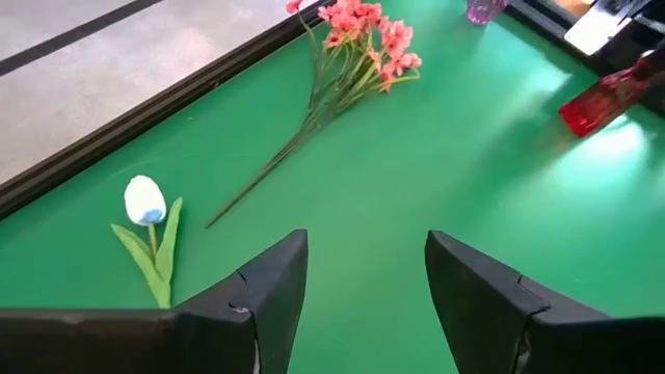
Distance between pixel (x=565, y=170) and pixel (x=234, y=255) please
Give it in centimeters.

~42.6 cm

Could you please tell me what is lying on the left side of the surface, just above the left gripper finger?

It is an artificial-looking white tulip with green leaves.

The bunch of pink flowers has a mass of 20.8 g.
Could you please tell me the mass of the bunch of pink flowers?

The bunch of pink flowers has a mass of 20.8 g.

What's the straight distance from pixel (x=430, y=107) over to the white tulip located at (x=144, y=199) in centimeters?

~35.7 cm

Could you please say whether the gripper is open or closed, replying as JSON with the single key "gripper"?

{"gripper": "open"}

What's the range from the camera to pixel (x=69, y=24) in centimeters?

~143.7 cm

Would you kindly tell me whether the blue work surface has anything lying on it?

The work surface is actually green rather than blue, and there are several things on it, including flowers.

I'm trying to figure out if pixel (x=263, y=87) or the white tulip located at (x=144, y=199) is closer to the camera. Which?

the white tulip located at (x=144, y=199)

